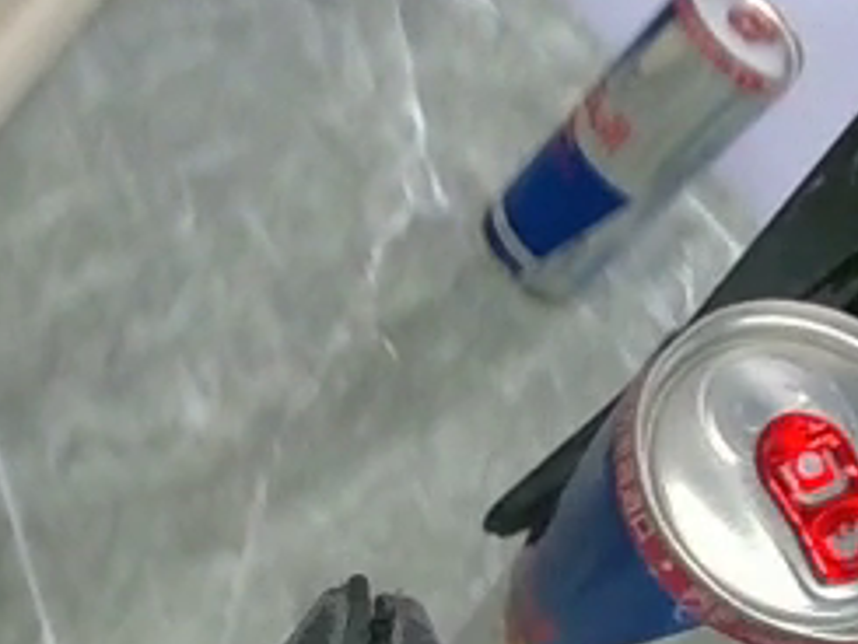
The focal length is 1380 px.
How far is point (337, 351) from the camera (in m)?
0.48
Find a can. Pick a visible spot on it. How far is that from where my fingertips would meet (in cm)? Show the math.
Where the fingertips would meet: pixel (374, 624), depth: about 14.9 cm
Can: pixel (709, 64), depth: about 46.4 cm
Ahead = object depth - fingertip depth = 46.4 - 14.9 = 31.5 cm
Right of the fingertips: about 10.1 cm
Down from the fingertips: about -15.2 cm
Distance = sqrt(ahead^2 + right^2 + down^2) = sqrt(31.5^2 + 10.1^2 + (-15.2)^2) = 36.4 cm
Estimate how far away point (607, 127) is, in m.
0.50
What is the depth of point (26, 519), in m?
0.39
